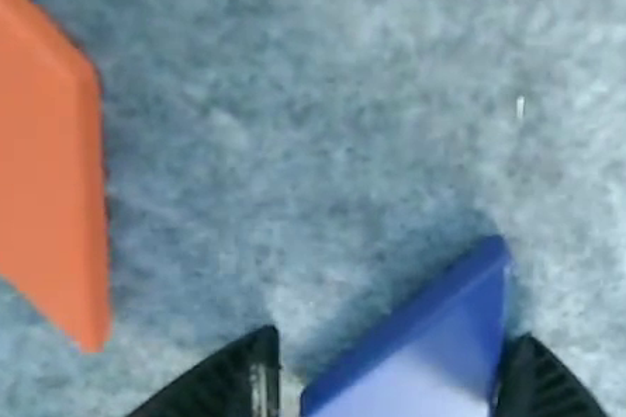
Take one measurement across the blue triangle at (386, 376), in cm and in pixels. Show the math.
Actual size ≈ 2.9 cm
Edge pixels: (328, 367), (494, 393)
Size in pixels = sqrt((494 - 328)^2 + (393 - 367)^2) = 168 px
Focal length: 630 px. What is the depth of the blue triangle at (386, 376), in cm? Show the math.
Depth = focal length * actual size / size in pixels = 630 * 2.9 / 168 = 10.9 cm
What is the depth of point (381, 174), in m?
0.104
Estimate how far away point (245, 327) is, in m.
0.117
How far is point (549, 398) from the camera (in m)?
0.100
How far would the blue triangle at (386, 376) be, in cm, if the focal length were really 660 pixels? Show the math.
Depth = focal length * actual size / size in pixels = 660 * 2.9 / 168 = 11.4 cm
